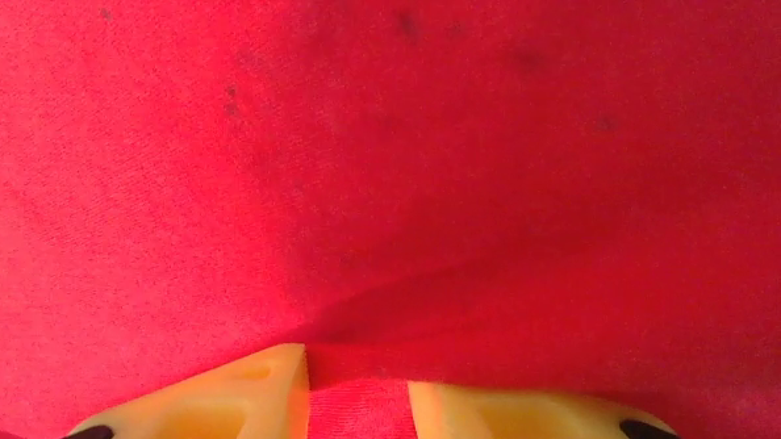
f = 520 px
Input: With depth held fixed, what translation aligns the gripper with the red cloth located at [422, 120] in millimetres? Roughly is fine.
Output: 8mm to the right and 48mm up.
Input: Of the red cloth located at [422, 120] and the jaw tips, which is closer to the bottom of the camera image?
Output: The jaw tips.
